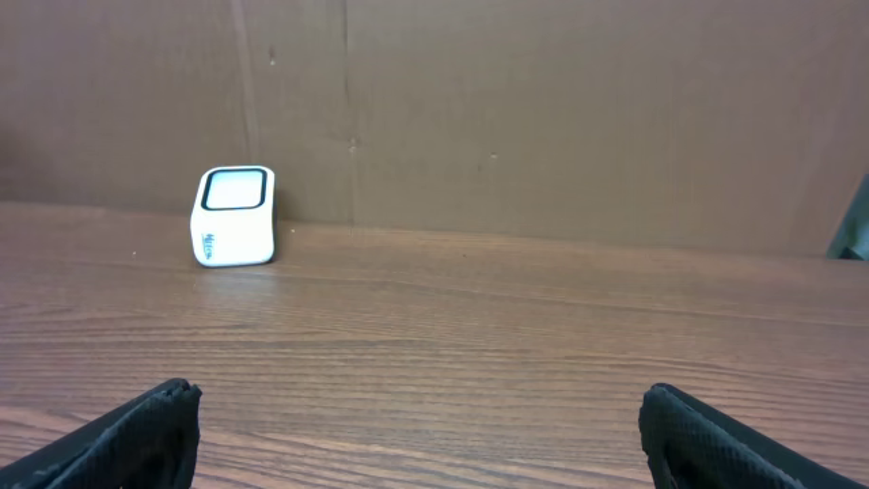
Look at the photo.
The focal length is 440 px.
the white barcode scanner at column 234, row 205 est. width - 90 mm
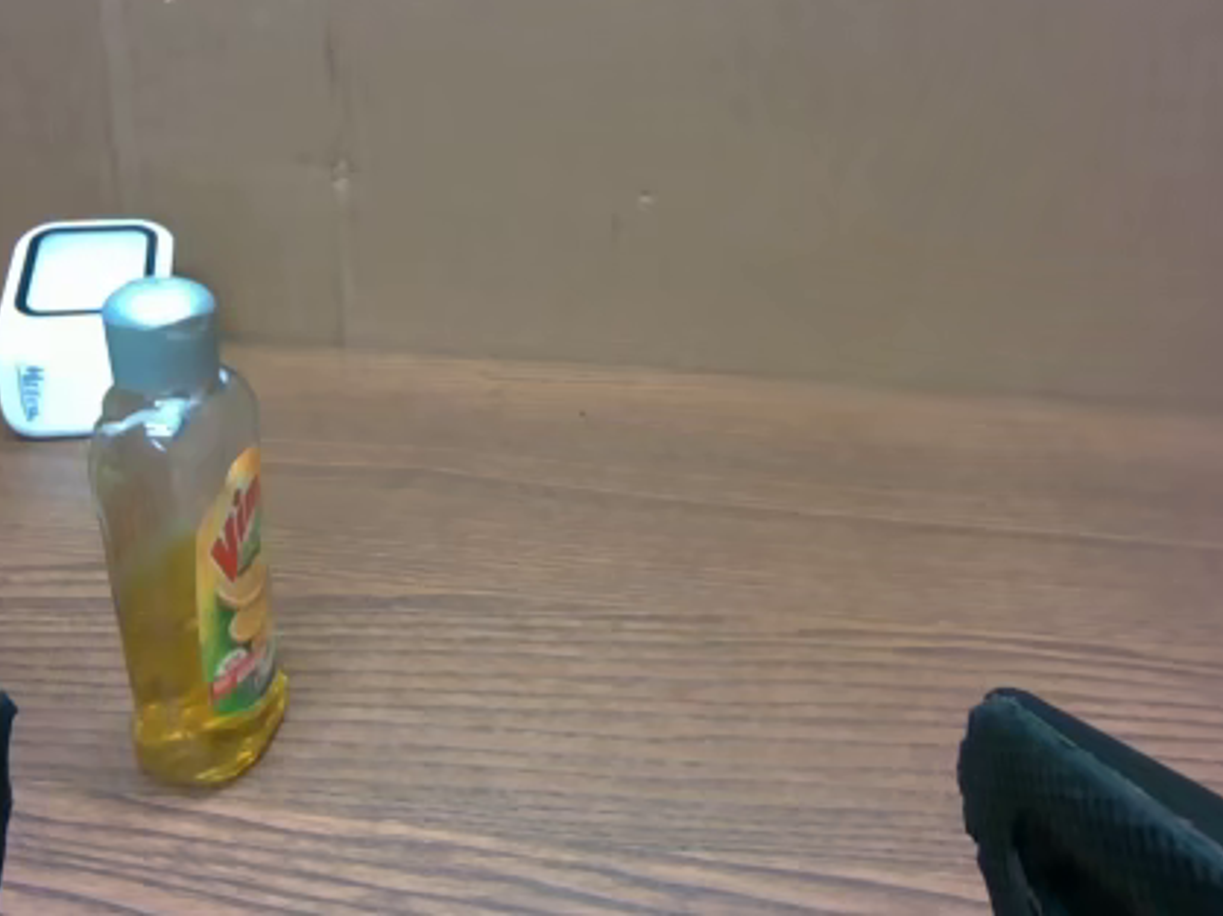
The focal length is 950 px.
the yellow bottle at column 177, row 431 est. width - 45 mm
